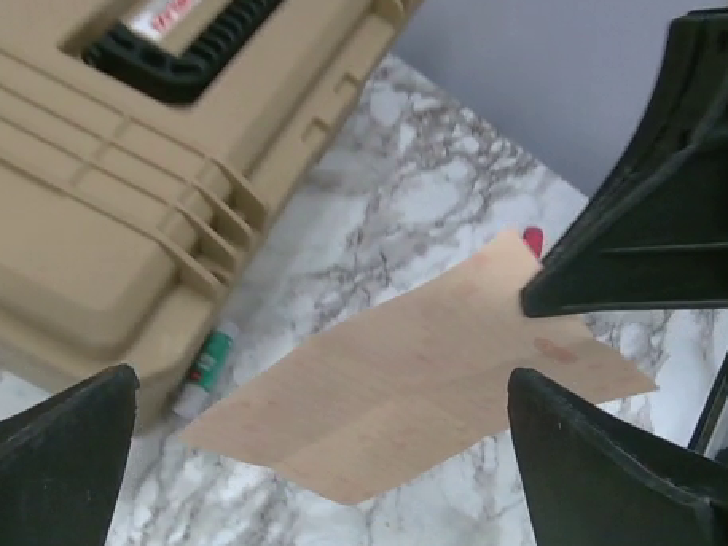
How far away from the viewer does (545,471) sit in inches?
4.77

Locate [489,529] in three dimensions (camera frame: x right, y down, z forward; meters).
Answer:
(0.099, 0.203, 0.485)

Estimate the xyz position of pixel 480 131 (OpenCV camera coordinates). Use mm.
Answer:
(128, -156, 704)

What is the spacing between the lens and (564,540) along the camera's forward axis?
11.0 centimetres

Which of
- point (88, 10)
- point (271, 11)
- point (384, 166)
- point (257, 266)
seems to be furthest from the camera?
point (384, 166)

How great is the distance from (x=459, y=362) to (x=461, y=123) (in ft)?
1.571

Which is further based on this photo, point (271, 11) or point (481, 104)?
point (481, 104)

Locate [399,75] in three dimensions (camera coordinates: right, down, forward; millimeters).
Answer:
(39, -221, 714)

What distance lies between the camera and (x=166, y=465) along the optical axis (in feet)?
1.466

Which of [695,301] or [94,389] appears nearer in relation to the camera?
[94,389]

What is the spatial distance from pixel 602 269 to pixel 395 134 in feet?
1.496

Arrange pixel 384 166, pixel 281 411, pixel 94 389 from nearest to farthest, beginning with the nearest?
pixel 94 389
pixel 281 411
pixel 384 166

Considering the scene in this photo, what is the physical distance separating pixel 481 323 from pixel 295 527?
268 millimetres

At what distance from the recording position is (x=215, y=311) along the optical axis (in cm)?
32.8

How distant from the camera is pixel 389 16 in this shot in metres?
0.455

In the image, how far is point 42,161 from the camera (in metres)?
0.297

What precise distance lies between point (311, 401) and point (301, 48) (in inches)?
8.42

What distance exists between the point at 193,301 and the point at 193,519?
20.6 centimetres

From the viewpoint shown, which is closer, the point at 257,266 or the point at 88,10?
the point at 88,10

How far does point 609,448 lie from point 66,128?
30.1cm

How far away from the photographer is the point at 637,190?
0.228m

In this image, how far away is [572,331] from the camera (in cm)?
26.8

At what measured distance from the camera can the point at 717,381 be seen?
2.021ft
